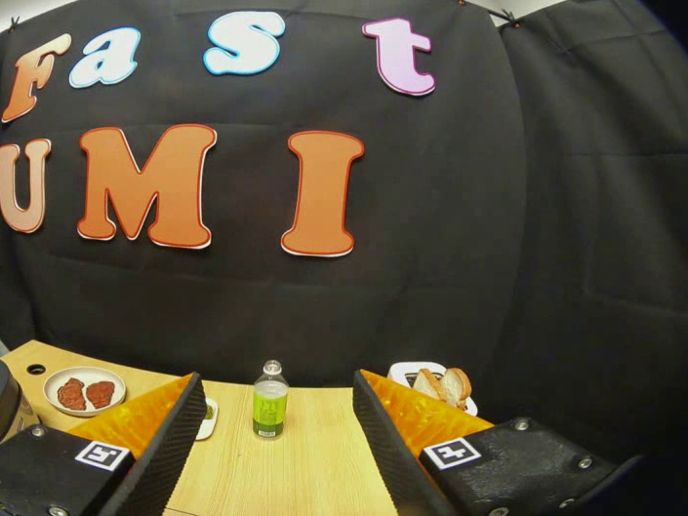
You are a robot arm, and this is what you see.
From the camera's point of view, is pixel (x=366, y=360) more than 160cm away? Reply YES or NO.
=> NO.
